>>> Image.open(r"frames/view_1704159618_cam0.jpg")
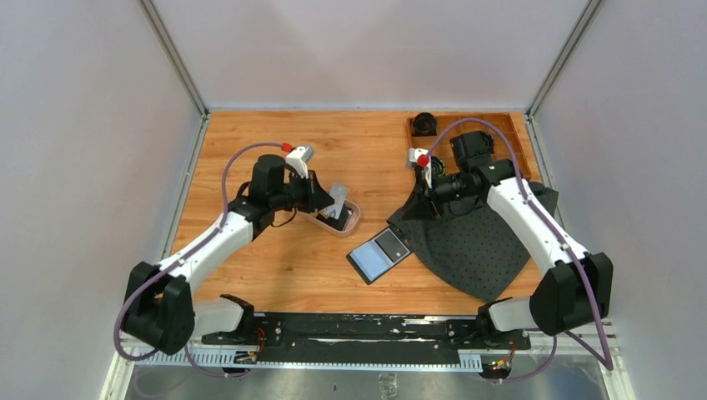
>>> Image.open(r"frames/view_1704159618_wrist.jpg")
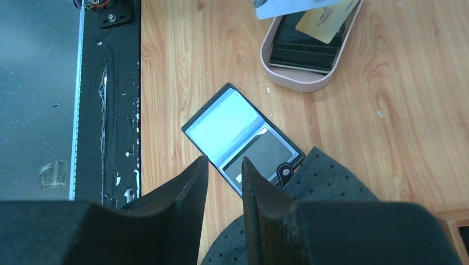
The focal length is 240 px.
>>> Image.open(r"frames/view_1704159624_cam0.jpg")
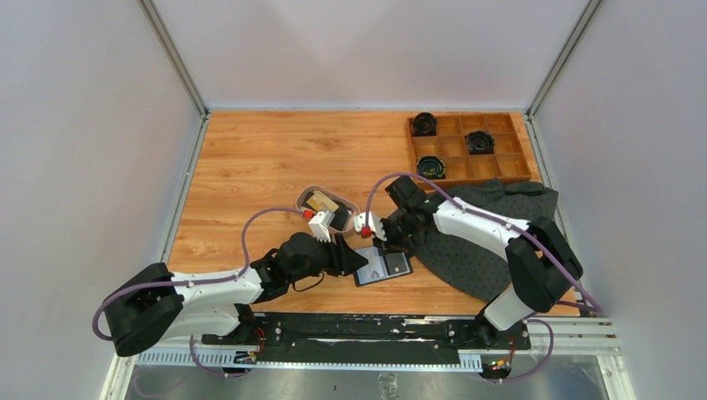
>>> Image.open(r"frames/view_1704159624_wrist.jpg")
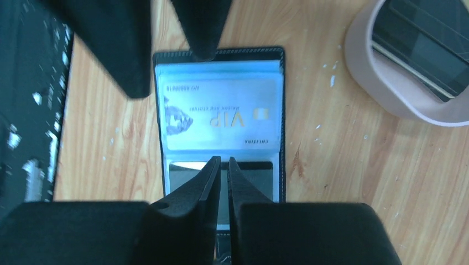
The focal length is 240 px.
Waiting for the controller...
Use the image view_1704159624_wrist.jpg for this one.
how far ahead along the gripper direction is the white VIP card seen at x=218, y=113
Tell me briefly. 5.0 cm.
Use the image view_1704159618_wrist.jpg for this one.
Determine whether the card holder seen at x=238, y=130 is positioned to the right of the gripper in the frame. Yep
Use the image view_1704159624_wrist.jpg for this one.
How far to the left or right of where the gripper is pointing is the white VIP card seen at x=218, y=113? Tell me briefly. 0.5 cm left.
